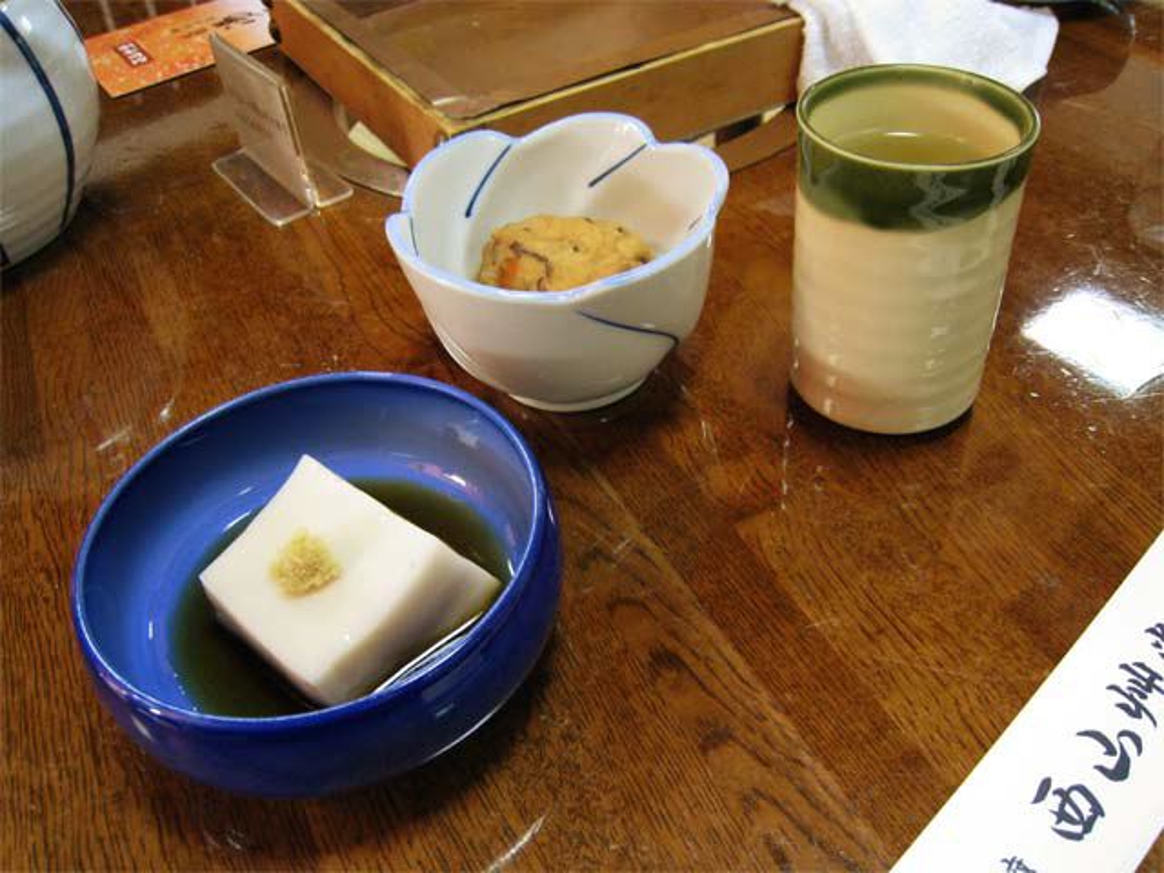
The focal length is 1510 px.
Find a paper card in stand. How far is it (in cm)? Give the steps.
Position in the image: (268, 144)
Edge pixels: (217, 35), (302, 215)
Size in pixels = √((302 − 217)² + (215 − 35)²) = 199 px
Real size ≈ 7.7 cm
Distance from the camera = focal length × real size / size in pixels = 1510 × 7.7 / 199 = 58.4 cm
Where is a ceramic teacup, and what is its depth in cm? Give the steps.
Position in the image: (904, 240)
Edge pixels: (875, 430), (926, 70)
Size in pixels = √((926 − 875)² + (430 − 70)²) = 364 px
Real size ≈ 10.1 cm
Distance from the camera = focal length × real size / size in pixels = 1510 × 10.1 / 364 = 41.9 cm
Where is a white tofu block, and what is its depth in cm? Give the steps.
Position in the image: (361, 593)
Edge pixels: (204, 571), (488, 604)
Size in pixels = √((488 − 204)² + (604 − 571)²) = 286 px
Real size ≈ 7.2 cm
Distance from the camera = focal length × real size / size in pixels = 1510 × 7.2 / 286 = 38.0 cm
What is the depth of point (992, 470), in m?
0.440
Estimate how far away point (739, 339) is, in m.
0.497
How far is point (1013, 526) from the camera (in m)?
0.423
